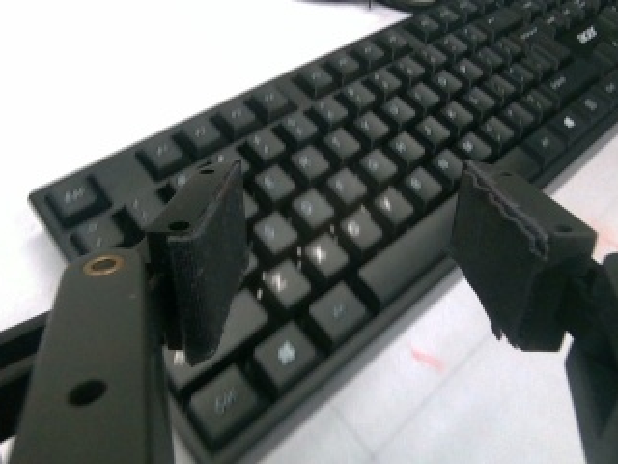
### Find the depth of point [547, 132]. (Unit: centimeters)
approximately 20.7 cm

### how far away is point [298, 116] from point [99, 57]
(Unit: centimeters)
approximately 12.6 cm

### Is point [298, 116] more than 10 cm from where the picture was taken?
yes

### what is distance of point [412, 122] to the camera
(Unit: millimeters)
approximately 204 mm

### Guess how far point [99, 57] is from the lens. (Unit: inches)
approximately 9.2 in

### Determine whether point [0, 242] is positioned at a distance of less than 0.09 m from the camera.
no

